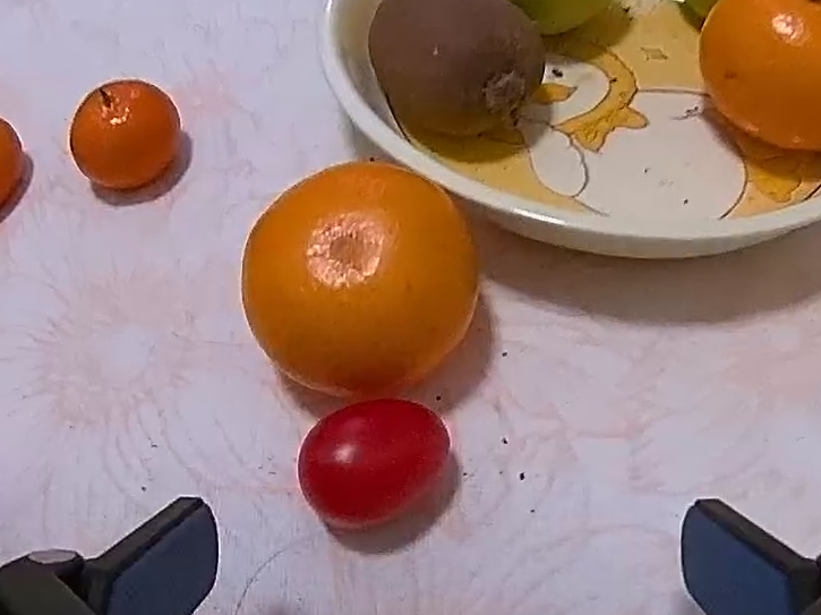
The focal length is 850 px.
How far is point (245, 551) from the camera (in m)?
0.193
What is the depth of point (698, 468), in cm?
19.9
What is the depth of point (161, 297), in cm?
23.8
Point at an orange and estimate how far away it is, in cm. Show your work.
Pixel: (358, 271)
Endpoints: (242, 280), (477, 280)
Size in pixels = 477 − 242 = 235 px
Actual size ≈ 5.6 cm
Distance from the camera = focal length × actual size / size in pixels = 850 × 5.6 / 235 = 20.3 cm
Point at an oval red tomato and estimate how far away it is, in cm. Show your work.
Pixel: (370, 460)
Endpoints: (304, 494), (442, 425)
Size in pixels = √((442 − 304)² + (494 − 425)²) = 154 px
Actual size ≈ 3.5 cm
Distance from the camera = focal length × actual size / size in pixels = 850 × 3.5 / 154 = 19.3 cm
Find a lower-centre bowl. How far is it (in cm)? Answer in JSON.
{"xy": [622, 163], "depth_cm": 25.0}
